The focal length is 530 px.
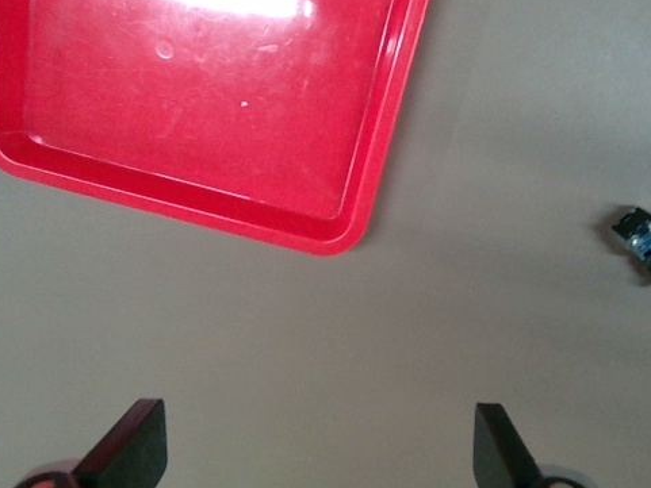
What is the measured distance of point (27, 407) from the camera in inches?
22.70

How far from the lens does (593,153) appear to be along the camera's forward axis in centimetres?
42.5

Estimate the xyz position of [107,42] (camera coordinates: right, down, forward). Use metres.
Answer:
(-0.178, -0.166, 0.435)

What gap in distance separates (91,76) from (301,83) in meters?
0.177

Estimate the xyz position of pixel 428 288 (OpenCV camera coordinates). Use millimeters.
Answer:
(96, 41, 483)

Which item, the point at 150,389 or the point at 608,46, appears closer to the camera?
the point at 608,46

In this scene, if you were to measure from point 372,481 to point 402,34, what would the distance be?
0.451 metres

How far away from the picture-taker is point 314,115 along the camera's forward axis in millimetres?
436

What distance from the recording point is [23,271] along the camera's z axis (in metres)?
0.520

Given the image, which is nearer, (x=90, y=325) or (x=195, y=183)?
(x=195, y=183)

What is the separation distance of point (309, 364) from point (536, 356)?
221 mm

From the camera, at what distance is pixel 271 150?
0.451m

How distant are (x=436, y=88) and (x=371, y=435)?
352 millimetres

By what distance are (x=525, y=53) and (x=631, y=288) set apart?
234 mm

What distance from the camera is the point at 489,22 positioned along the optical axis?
1.309ft

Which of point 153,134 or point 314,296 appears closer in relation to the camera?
point 153,134

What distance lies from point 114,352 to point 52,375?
7.8cm

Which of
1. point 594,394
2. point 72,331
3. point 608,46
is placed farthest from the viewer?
point 72,331

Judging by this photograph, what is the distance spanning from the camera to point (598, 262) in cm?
45.8

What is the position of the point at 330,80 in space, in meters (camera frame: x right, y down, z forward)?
(0.005, -0.133, 0.425)

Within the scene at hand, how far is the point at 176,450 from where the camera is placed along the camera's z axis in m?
0.577

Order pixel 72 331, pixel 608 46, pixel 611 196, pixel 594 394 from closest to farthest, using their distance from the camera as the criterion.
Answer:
pixel 608 46, pixel 611 196, pixel 594 394, pixel 72 331

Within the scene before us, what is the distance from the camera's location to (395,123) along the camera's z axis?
43.3 centimetres
